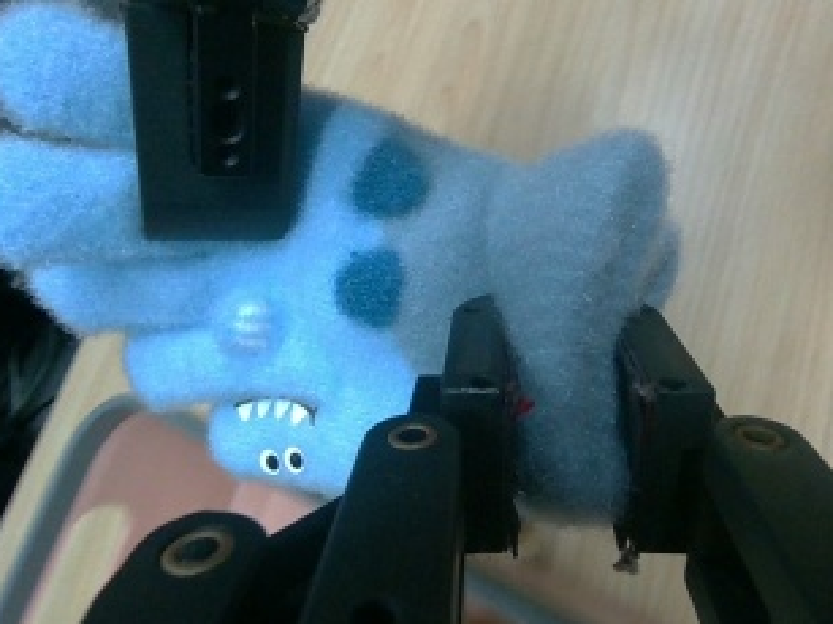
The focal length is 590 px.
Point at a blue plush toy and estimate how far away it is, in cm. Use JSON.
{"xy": [370, 272], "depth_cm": 10.1}
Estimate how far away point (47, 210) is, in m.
0.096
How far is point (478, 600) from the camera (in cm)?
23.0
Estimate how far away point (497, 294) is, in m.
0.097
